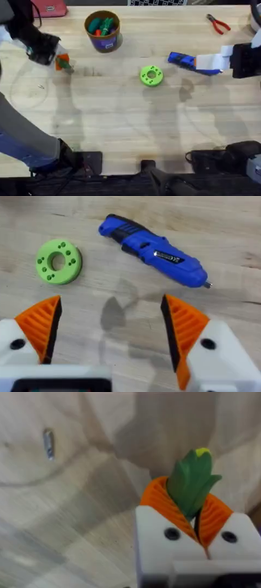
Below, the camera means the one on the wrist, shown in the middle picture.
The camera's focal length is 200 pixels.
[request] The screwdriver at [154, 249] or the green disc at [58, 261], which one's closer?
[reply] the screwdriver
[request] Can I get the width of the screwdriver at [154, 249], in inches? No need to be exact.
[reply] roughly 2 inches
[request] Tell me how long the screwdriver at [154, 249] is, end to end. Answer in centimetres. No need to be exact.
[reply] roughly 20 centimetres
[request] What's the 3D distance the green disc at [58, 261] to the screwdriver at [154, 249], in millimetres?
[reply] roughly 191 millimetres
